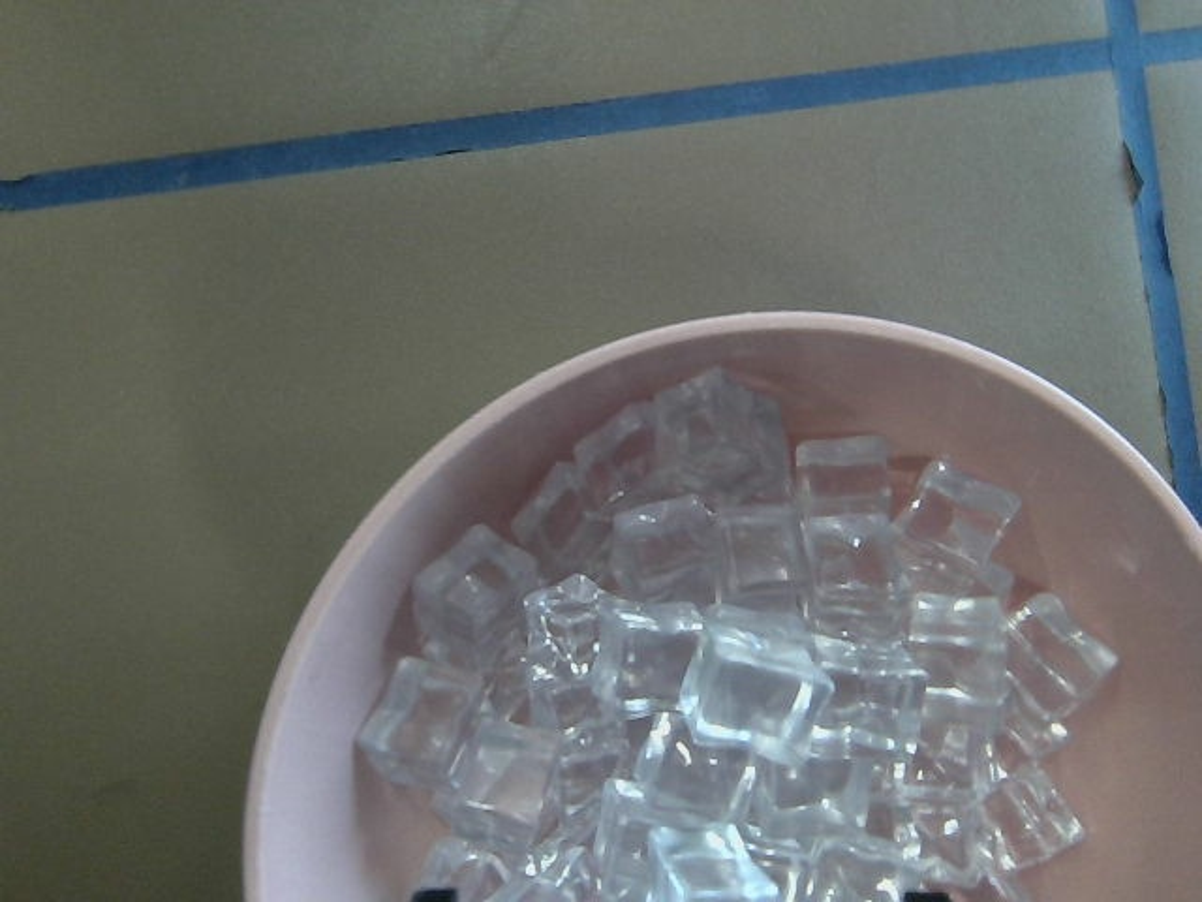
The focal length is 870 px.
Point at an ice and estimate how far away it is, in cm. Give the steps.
Pixel: (416, 733)
Edges: (391, 781), (447, 665)
Size in the image = sqrt((447 - 391)^2 + (781 - 665)^2) = 129 px
True size ≈ 2.9 cm
Depth = focal length * true size / size in the image = 870 * 2.9 / 129 = 19.6 cm
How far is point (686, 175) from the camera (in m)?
0.261
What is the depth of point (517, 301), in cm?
25.8
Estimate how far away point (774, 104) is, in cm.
26.3
